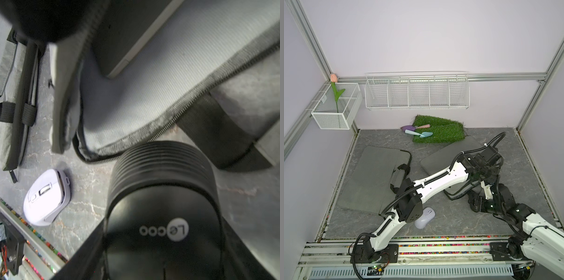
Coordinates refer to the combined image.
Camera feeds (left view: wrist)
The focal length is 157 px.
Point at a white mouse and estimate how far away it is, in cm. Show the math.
Location: (46, 198)
Opposite edges: (32, 185), (62, 210)
Apparent span = sqrt((62 - 32)**2 + (210 - 185)**2) = 39 px
Actual span ~ 5.7 cm
Depth = focal length * actual span / apparent span = 157 * 5.7 / 39 = 22.9 cm
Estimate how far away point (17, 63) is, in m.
0.297
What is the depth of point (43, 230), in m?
0.277
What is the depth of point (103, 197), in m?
0.199
